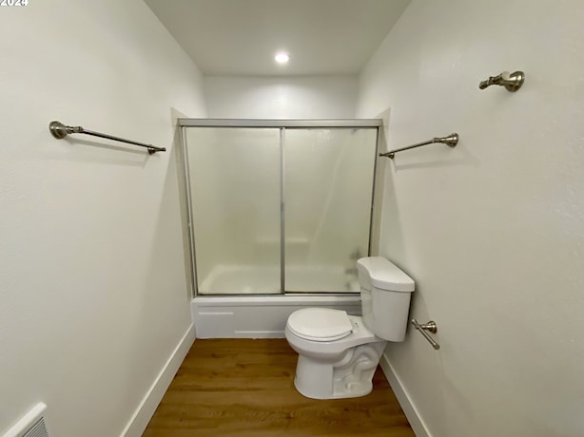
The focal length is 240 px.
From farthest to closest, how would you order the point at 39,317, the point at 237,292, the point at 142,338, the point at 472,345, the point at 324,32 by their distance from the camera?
1. the point at 237,292
2. the point at 324,32
3. the point at 142,338
4. the point at 472,345
5. the point at 39,317

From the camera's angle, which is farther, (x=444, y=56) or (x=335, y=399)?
(x=335, y=399)

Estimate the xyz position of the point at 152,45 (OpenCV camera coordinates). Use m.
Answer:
(-0.82, -1.01, 1.39)

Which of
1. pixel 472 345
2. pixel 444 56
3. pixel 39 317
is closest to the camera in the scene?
pixel 39 317

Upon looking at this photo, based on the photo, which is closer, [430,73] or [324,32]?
[430,73]

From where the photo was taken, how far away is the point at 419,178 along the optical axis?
126 cm

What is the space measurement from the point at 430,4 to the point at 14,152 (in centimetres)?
175

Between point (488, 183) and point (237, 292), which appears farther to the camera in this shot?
point (237, 292)

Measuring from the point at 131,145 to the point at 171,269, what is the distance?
32.7 inches

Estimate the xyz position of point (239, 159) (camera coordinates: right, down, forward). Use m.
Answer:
(-0.43, -0.48, 1.92)

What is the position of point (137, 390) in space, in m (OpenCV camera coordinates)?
(-0.81, 0.90, 1.22)

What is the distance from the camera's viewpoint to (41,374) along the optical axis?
74cm

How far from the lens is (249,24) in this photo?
1.54 metres

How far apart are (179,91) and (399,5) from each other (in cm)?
153

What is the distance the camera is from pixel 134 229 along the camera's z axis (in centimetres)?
120

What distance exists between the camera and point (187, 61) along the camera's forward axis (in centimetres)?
194

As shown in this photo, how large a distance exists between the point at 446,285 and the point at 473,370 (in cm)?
31

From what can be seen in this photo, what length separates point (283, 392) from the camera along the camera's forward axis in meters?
1.48

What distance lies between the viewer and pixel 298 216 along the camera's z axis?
6.59 ft

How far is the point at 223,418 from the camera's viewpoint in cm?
132

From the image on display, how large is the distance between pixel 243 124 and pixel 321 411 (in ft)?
6.46

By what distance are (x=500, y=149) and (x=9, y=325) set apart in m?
1.54

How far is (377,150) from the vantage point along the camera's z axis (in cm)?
183
